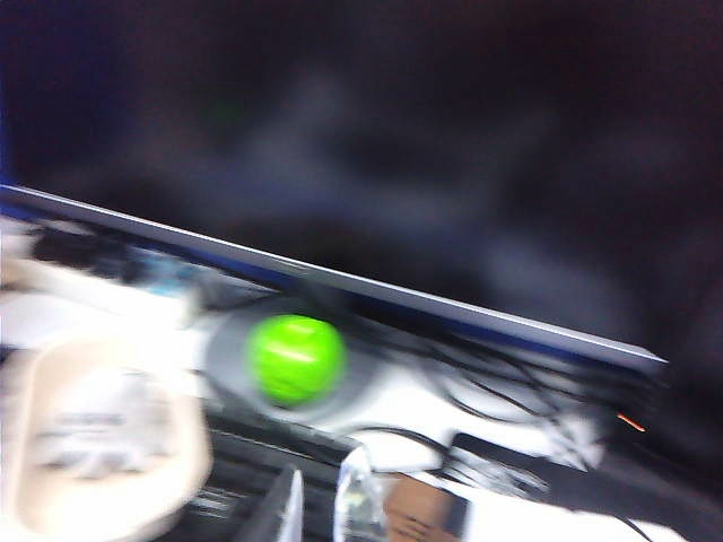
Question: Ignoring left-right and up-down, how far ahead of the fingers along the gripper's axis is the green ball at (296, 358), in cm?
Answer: 27.6

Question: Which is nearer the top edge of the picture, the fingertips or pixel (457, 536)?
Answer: the fingertips

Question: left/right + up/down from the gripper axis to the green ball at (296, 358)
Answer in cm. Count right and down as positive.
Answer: (-5.9, 21.7)

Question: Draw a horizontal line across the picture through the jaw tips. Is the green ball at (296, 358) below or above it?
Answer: above

